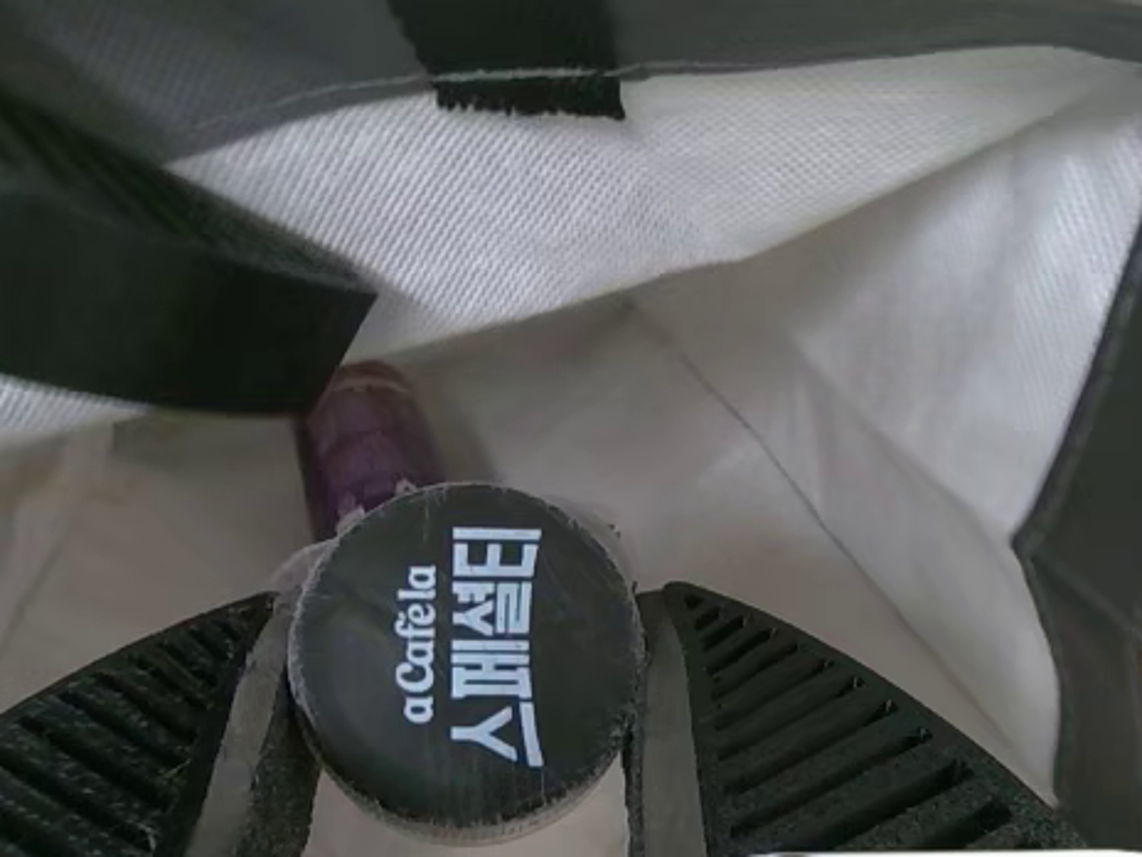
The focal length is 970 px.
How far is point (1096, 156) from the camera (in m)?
0.128
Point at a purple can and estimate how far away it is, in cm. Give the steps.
Pixel: (363, 444)
Opposite edges: (302, 467), (422, 411)
Size in the image = √((422 − 302)² + (467 − 411)²) = 132 px
Actual size ≈ 5.6 cm
Depth = focal length × actual size ÷ size in the image = 970 × 5.6 ÷ 132 = 41.2 cm
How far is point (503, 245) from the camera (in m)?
0.150
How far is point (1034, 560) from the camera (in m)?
0.148
